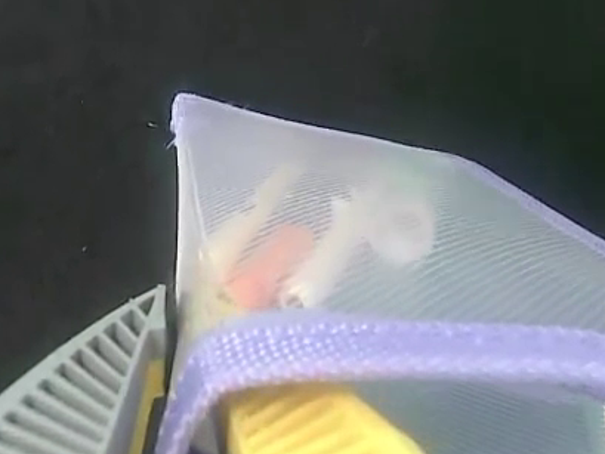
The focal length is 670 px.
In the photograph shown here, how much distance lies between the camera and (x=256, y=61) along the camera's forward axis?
0.331 meters

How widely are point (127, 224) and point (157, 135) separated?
45mm

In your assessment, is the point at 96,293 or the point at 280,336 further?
the point at 96,293

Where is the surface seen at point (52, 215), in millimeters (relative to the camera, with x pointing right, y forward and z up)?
(-113, 296, 5)

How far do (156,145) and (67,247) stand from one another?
6.3cm

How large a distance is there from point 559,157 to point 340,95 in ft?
0.411

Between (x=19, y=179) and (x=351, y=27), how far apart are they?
0.595 ft

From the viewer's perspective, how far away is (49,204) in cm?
29.6

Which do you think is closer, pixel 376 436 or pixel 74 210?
pixel 376 436

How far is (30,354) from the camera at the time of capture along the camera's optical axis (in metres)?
0.284

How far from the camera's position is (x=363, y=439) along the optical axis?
0.303 feet

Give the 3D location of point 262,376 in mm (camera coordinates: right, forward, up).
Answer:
(-6, 101, -23)

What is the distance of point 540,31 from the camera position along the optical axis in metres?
0.376

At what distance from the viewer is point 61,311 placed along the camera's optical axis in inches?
11.46

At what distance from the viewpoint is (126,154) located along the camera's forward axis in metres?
0.308

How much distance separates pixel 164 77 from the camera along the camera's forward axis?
0.317m

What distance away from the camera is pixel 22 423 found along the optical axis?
94 millimetres

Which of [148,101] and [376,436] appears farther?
[148,101]

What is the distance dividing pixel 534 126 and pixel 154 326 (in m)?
0.296

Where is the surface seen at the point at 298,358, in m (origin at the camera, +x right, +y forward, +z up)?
(-0.001, 0.105, -0.020)
